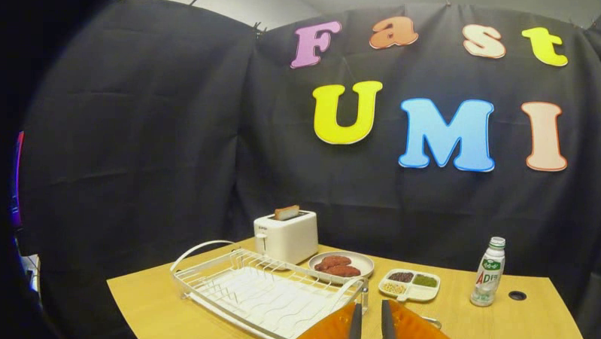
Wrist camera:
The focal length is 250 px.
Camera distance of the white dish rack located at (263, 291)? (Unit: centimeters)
53.5 cm

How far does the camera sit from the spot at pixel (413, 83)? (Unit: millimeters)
812 mm

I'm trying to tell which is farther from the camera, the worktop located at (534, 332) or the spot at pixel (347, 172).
the spot at pixel (347, 172)

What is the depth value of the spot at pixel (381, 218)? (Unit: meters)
0.850 m

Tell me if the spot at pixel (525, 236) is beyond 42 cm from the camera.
yes

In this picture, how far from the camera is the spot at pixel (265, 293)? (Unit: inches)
20.8 in

